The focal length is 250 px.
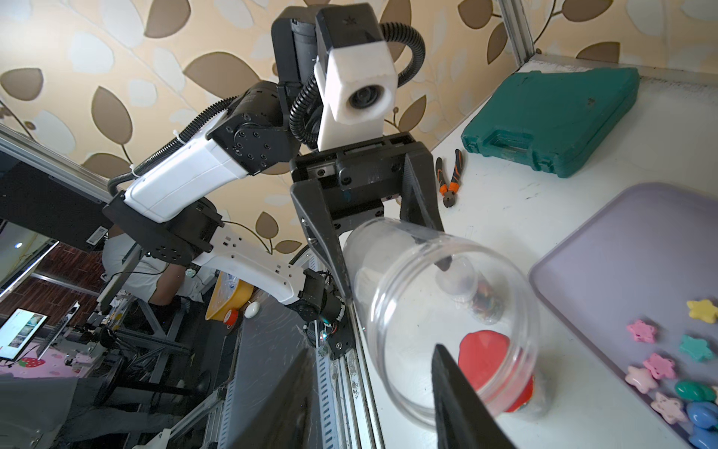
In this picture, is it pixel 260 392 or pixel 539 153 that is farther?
pixel 260 392

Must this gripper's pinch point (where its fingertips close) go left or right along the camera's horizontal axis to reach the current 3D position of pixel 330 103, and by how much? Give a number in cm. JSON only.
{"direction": "left", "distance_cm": 2.2}

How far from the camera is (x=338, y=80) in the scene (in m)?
0.140

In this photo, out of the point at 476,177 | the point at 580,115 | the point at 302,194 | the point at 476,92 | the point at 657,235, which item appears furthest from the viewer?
the point at 476,92

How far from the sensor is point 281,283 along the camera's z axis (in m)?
0.500

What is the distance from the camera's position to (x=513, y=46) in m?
0.679

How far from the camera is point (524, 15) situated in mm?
625

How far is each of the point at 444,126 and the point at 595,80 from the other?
0.372 metres

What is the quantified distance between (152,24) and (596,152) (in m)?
0.880

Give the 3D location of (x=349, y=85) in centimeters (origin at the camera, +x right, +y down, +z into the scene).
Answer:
(-0.9, -7.1, 14.3)

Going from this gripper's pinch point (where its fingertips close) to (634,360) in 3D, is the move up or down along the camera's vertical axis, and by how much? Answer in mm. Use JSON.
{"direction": "down", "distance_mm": 98}

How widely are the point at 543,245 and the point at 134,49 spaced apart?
0.872 meters

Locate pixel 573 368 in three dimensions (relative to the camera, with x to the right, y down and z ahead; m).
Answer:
(0.261, 0.174, 0.314)

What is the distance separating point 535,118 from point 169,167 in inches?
23.36

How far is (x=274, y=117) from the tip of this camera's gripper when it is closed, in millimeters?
240

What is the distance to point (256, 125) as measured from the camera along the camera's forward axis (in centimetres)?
25.3

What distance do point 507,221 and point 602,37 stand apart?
390mm

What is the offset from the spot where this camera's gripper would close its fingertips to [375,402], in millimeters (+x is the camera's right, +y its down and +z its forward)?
(18, 263, 367)

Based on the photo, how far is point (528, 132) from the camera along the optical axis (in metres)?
0.470

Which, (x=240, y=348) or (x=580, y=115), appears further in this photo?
(x=240, y=348)

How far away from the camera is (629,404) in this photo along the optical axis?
27.2cm

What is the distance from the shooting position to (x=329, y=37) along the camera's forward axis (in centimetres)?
14.2

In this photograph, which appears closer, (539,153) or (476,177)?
(539,153)

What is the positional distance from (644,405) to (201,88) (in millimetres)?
891

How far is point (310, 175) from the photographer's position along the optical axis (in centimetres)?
20.2

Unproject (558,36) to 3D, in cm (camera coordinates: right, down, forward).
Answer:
(44.0, -38.8, 57.0)

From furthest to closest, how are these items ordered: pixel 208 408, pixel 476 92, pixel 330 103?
pixel 208 408 → pixel 476 92 → pixel 330 103
